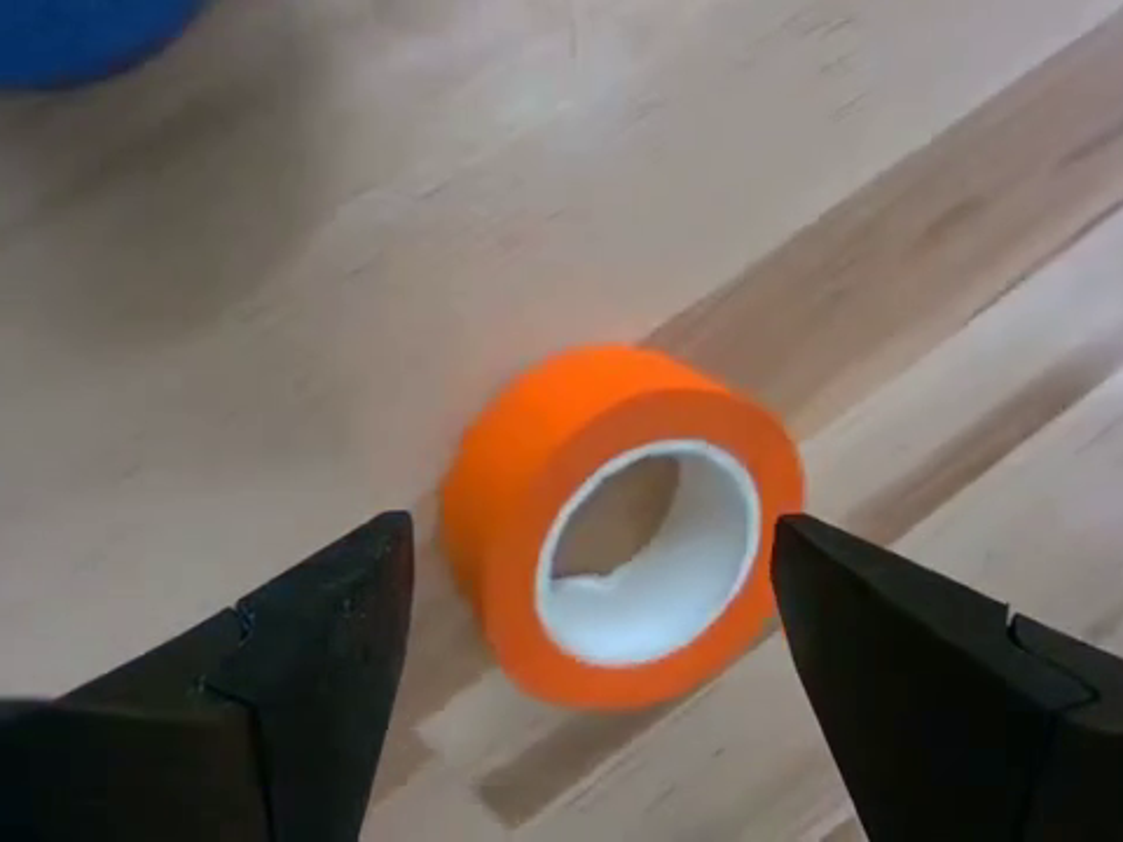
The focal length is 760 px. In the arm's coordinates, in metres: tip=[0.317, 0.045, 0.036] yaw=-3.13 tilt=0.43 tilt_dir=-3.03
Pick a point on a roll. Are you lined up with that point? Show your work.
Roll: at (625, 550)
Where the gripper would land: (567, 535)
Gap right in the image ≈ 0.027 m
Gap up in the image ≈ -0.019 m
Image right, in the arm's axes = (cos(yaw), sin(yaw)) = (cos(-3.13), sin(-3.13)) = (-1.000, -0.012)
Image up, in the arm's axes = (-sin(yaw), cos(yaw)) = (0.012, -1.000)
Move = gap right × image right + gap up × image up = 0.027 × (-1.000, -0.012) + (-0.019) × (0.012, -1.000) = (-0.027, 0.019) m
Goal = tip + move = (0.317, 0.045) + (-0.027, 0.019) = (0.290, 0.064) m
Length of the move = √((-0.027)² + 0.019²) = 0.033 m
Lined up (within 0.02 m)? 0.033 ≥ 0.02, so no
